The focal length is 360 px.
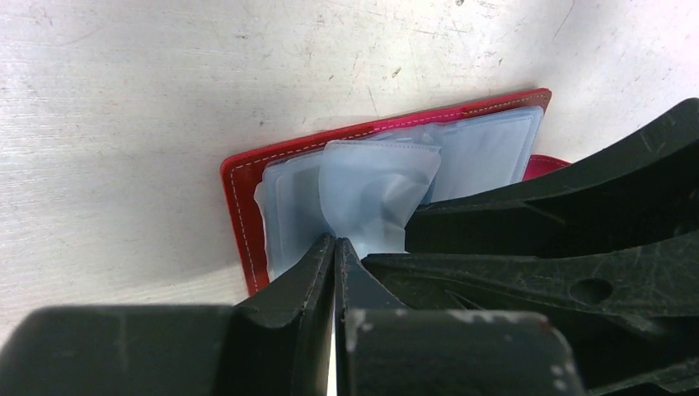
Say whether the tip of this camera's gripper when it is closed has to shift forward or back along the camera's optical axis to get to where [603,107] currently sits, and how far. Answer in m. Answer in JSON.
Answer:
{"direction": "forward", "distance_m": 0.070}

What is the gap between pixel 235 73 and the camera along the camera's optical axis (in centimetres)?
10.3

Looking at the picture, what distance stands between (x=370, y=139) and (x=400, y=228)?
4.2cm

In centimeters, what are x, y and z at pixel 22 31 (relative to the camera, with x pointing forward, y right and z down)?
(7.6, -7.0, -3.7)

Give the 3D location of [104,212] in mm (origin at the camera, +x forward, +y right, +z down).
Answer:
(107, -73, 3)

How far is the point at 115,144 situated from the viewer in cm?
9.8

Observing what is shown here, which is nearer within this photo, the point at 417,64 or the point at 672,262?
the point at 672,262

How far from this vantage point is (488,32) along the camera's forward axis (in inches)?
5.54

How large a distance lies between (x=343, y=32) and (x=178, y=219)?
0.08 meters

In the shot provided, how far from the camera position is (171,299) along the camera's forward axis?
0.14 meters

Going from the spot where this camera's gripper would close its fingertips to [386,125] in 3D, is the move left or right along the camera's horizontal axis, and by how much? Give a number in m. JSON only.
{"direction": "right", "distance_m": 0.020}

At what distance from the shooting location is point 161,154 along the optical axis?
4.15 inches

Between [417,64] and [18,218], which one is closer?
[18,218]

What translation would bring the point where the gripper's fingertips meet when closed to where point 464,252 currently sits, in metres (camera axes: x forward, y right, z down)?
(0.002, 0.055, 0.004)

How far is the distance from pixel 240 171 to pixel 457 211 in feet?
0.28

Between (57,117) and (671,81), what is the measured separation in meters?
0.34

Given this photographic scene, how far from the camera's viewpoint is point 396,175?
0.14 metres

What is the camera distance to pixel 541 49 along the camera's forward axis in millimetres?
161

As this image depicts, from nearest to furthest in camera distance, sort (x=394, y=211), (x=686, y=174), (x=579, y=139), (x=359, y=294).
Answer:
(x=359, y=294) < (x=686, y=174) < (x=394, y=211) < (x=579, y=139)

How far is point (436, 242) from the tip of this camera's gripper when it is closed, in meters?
0.04

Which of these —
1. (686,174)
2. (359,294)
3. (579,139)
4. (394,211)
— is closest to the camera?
(359,294)

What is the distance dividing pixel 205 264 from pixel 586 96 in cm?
22.0

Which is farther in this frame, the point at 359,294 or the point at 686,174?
the point at 686,174

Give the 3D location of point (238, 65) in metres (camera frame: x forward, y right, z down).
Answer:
(0.102, -0.031, -0.039)

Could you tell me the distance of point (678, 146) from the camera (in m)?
0.10

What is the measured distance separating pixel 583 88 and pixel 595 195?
0.11 meters

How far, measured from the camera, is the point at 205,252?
0.13 metres
